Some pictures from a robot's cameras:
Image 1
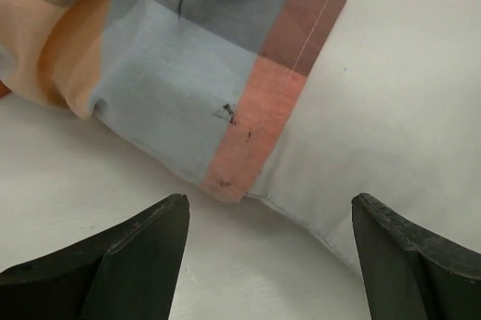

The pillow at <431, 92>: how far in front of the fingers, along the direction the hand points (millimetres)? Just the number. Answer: 76
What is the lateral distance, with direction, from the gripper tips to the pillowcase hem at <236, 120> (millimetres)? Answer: left 24
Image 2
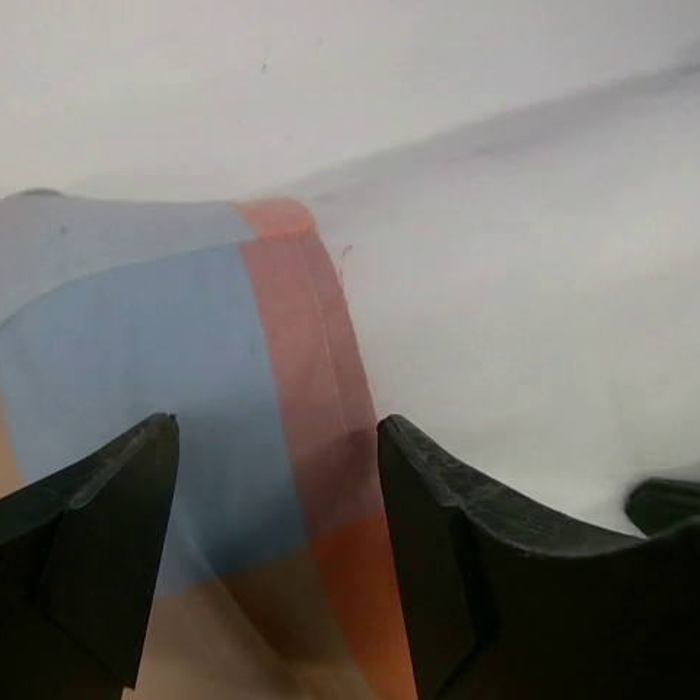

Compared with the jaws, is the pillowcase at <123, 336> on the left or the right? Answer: left
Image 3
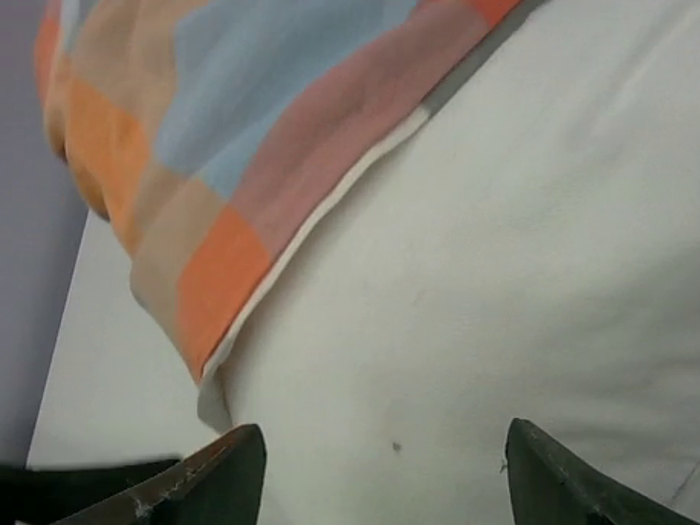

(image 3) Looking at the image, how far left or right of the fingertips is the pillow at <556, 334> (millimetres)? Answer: right 51
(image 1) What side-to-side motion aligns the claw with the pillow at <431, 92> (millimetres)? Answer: right 84
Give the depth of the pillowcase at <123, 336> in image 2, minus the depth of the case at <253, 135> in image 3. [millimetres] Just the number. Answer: -52
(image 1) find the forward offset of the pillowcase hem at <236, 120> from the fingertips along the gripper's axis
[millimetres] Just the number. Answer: 70
